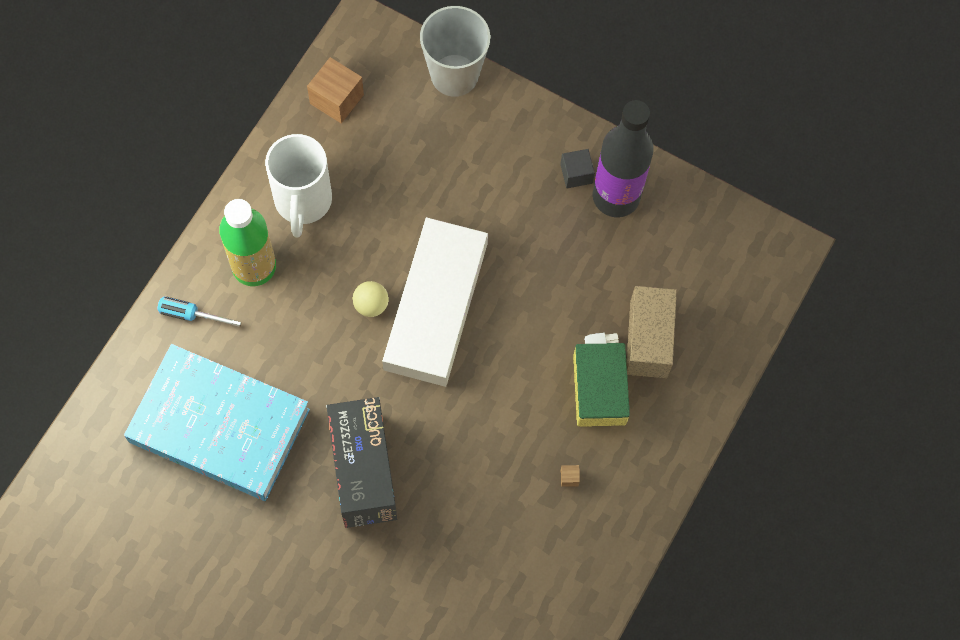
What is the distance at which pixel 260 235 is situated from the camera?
1.95 meters

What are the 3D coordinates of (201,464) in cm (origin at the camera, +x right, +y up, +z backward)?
(-32.0, -16.6, -195.0)

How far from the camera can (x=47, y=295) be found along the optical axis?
2.95 meters

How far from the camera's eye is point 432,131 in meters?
2.13

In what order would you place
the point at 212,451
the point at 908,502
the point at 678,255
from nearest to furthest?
the point at 212,451, the point at 678,255, the point at 908,502

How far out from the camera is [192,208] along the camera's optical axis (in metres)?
3.01

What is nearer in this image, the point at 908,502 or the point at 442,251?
the point at 442,251

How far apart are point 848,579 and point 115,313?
1.33 m

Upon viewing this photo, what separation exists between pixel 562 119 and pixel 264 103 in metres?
1.08

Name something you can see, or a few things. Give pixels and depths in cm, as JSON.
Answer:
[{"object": "bottle", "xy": [624, 163], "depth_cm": 195.7}, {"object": "cup", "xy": [454, 47], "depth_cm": 214.8}]

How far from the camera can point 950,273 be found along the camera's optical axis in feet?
9.85

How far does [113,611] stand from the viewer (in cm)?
192.5

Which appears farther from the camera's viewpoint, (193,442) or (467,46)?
(467,46)

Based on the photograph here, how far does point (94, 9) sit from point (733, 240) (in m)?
1.54

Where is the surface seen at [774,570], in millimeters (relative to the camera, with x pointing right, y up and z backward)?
(490, -416, -2820)

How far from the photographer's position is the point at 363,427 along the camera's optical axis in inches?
75.67

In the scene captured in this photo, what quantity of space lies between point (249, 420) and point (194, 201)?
1126 millimetres

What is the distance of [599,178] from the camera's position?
2032mm
